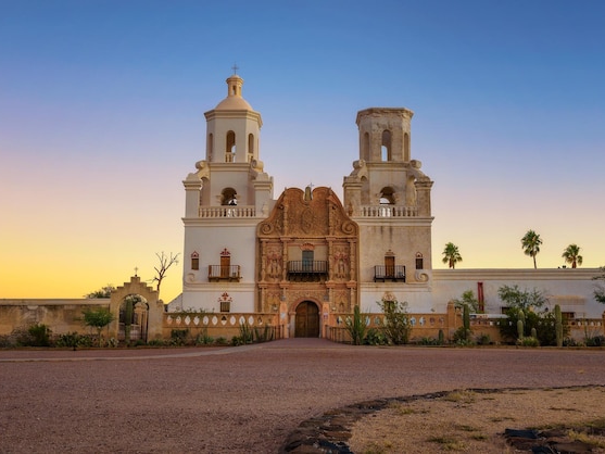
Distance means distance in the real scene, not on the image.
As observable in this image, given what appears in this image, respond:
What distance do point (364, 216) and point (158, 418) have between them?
3434cm

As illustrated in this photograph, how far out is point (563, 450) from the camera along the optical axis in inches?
257

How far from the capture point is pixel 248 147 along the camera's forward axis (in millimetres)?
45558

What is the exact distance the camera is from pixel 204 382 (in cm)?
1366

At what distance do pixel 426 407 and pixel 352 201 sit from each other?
1330 inches

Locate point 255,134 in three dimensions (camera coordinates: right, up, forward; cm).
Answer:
(-312, 621, 4609)

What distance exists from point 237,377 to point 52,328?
2298 cm

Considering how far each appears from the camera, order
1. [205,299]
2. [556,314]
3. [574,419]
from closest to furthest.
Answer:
1. [574,419]
2. [556,314]
3. [205,299]

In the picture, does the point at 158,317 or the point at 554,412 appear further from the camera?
the point at 158,317

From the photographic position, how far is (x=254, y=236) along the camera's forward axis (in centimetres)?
4246

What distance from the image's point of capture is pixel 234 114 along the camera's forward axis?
45064 mm

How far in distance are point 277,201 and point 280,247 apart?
2.92m

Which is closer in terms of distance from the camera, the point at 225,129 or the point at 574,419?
the point at 574,419

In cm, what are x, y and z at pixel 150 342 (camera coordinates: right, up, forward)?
(-694, -528, 3150)

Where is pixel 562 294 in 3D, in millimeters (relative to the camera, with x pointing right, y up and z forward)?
(16103, -4210, 42605)

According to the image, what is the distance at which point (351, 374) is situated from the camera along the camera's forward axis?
15.5 m

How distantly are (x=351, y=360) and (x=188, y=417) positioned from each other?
37.9 feet

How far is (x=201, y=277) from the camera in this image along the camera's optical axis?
4204cm

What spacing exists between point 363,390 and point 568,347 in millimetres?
19234

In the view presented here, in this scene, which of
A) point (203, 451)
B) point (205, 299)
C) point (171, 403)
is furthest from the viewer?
point (205, 299)

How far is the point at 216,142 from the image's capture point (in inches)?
1786

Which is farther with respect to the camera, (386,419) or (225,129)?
(225,129)

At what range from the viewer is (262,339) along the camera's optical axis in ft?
108
